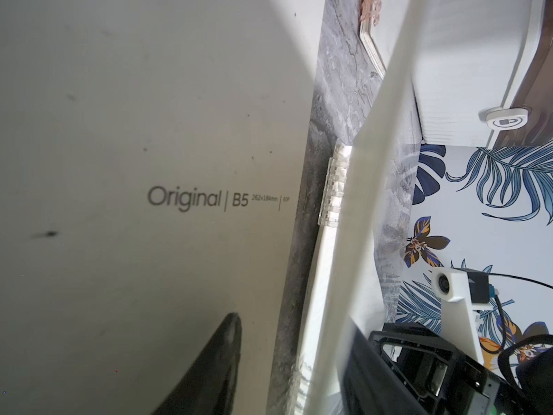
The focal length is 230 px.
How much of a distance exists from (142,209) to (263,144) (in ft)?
0.191

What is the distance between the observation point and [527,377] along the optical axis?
0.242 meters

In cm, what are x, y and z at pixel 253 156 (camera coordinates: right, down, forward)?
(-1.0, -2.2, 10.7)

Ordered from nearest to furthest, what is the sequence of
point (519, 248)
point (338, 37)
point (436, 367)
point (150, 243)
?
point (150, 243)
point (338, 37)
point (436, 367)
point (519, 248)

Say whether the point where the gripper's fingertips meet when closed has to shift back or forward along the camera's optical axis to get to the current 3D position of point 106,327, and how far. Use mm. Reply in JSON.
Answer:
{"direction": "back", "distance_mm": 24}

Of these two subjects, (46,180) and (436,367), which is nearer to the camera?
(46,180)

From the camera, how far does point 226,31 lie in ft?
0.284

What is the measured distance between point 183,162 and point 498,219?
2.279 feet

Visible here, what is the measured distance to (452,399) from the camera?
0.232 m

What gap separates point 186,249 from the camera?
3.50 inches

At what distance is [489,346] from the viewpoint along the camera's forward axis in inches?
20.37

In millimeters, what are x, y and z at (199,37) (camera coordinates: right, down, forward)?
(-26, -55, 79)

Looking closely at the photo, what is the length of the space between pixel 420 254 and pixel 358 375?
25.54 inches

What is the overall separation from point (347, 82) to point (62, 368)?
0.211 meters

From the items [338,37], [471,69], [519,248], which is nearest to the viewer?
[338,37]

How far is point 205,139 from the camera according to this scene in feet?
0.286

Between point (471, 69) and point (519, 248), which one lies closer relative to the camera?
point (471, 69)

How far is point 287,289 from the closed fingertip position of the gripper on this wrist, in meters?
0.055

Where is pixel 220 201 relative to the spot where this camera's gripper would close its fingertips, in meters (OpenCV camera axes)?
(-0.029, -0.049, 0.000)

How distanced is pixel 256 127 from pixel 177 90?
38 mm

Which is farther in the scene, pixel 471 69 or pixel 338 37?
pixel 471 69

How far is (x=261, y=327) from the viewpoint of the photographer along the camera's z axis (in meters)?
0.134

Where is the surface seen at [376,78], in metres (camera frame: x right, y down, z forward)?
(0.105, -0.127, 0.231)

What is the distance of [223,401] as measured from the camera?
0.076 metres

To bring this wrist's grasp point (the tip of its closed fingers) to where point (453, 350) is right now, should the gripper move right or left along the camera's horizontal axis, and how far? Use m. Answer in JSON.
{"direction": "right", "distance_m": 0.181}

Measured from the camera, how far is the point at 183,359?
96 mm
